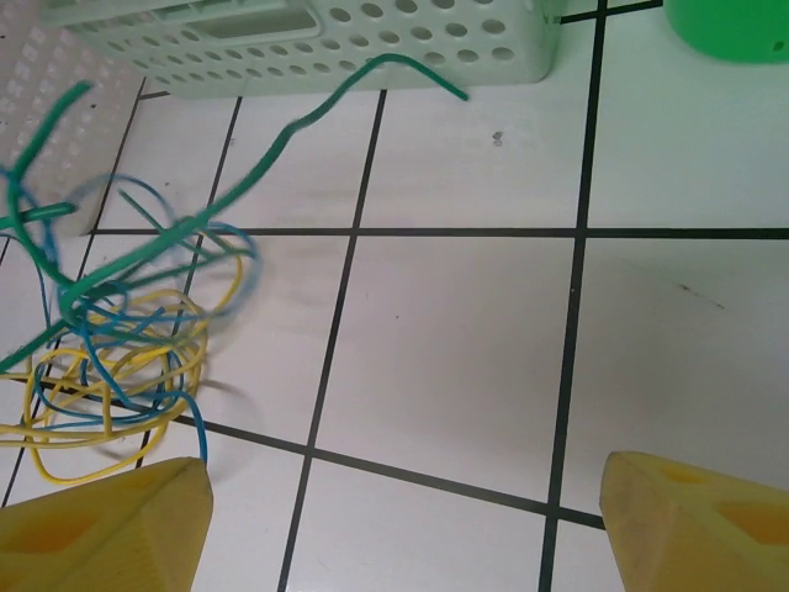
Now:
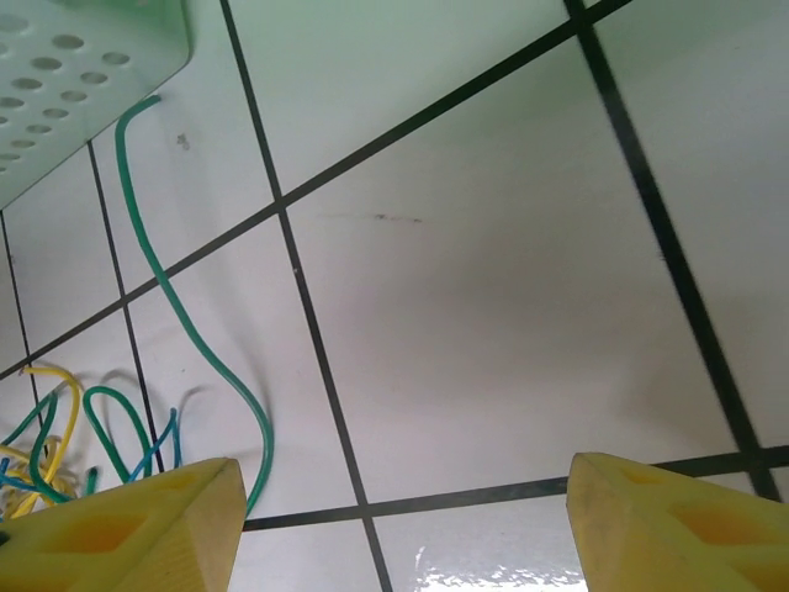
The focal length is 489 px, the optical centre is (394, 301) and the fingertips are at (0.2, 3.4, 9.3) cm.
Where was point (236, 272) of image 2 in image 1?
[505, 264]
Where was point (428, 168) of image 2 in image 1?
[748, 272]
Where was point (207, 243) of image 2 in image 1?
[484, 228]
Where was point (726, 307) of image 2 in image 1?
out of view
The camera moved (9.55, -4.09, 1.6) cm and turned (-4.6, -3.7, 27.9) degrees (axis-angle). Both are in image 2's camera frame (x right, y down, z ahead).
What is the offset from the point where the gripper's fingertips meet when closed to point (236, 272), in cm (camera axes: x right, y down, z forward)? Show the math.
Match in image 1: (505, 264)
Lens distortion: small
Without the rotation = (505, 264) rotated by (4.6, 3.7, -27.9) degrees = (498, 168)
Disparity in x = 498 − 236 = 262 px
Pixels from centre = 498 − 394 = 104 px
Depth = (focal length × move right − pixels from centre × move ahead) ÷ disparity = (489 × 9.55 − 104 × 1.6) ÷ 262 = (4669.95 − 166.4) ÷ 262 = 4503.55 ÷ 262 = 17.2 cm
Right of the camera = (x − centre x) × depth ÷ focal length = (236 − 394) × 17.2 ÷ 489 = -5.6 cm
Down from the camera = (y − centre y) × depth ÷ focal length = (272 − 301) × 17.2 ÷ 489 = -1.0 cm
Offset = (right, down, depth) − fingertips = (-5.6, -1.0, 17.2) − (0.2, 3.4, 9.3) = (-5.8, -4.4, 7.9) cm
Between the fingers? no
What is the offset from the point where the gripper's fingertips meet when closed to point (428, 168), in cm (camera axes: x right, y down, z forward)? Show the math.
Match in image 1: (748, 272)
Lens distortion: small
Without the rotation = (748, 272) rotated by (4.6, 3.7, -27.9) degrees = (737, 49)
Disparity in x = 737 − 428 = 309 px
Pixels from centre = 737 − 394 = 343 px
Depth = (focal length × move right − pixels from centre × move ahead) ÷ disparity = (489 × 9.55 − 343 × 1.6) ÷ 309 = (4669.95 − 548.8) ÷ 309 = 4121.15 ÷ 309 = 13.3 cm
Right of the camera = (x − centre x) × depth ÷ focal length = (428 − 394) × 13.3 ÷ 489 = 0.9 cm
Down from the camera = (y − centre y) × depth ÷ focal length = (168 − 301) × 13.3 ÷ 489 = -3.6 cm
Offset = (right, down, depth) − fingertips = (0.9, -3.6, 13.3) − (0.2, 3.4, 9.3) = (0.7, -7.0, 4.0) cm
Between the fingers? no
